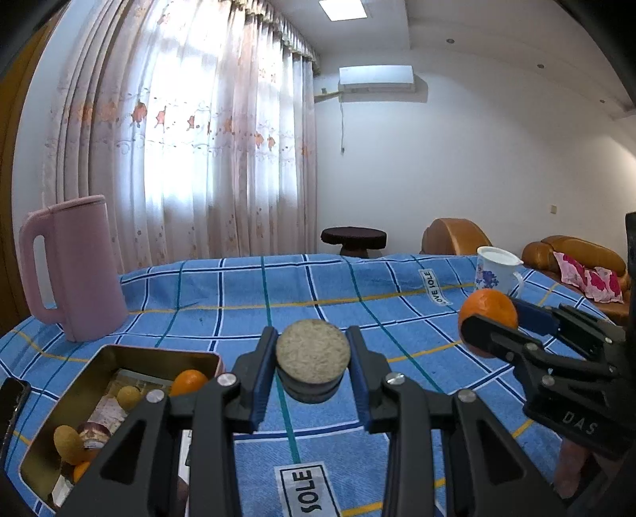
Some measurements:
Order the open tin at (119, 354) and the spot at (337, 175) by distance to the camera: which is closest?
a) the spot at (337, 175) b) the open tin at (119, 354)
Answer:
b
what is distance of the spot at (350, 222) to the camera
a) 2.542 meters b) 1.192 meters c) 5.421 meters
Answer:
a
In this photo, does the spot at (209, 341) lie less than 0.4 meters from the point the shot was taken from?
a) No b) Yes
Answer:
b
Could you tell me how far apart the spot at (284, 90) and the spot at (376, 325) really are?
a) 4.729 meters b) 2.203 meters c) 10.153 meters
Answer:
b
Okay, how far behind the spot at (376, 325) does the spot at (284, 90) sit?
a) 1.380 meters b) 0.675 meters c) 0.330 meters
Answer:
a
So which is further, the spot at (486, 341) or the spot at (483, 411)?
a) the spot at (486, 341) b) the spot at (483, 411)
Answer:
a
